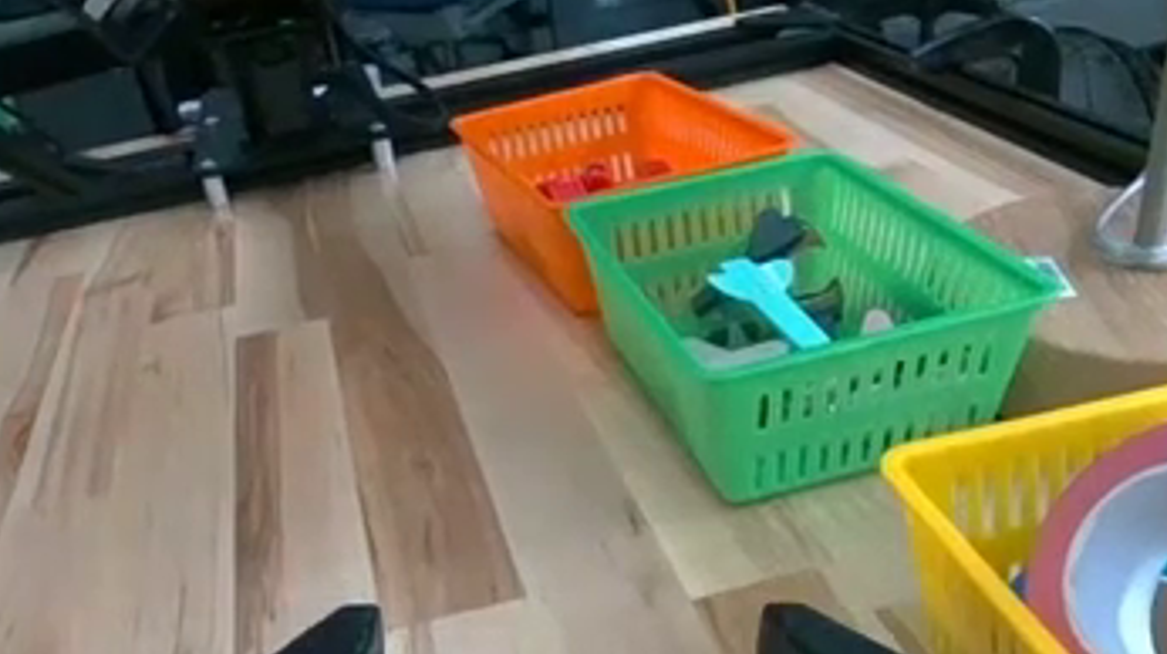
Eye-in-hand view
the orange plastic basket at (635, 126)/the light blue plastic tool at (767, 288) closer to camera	The light blue plastic tool.
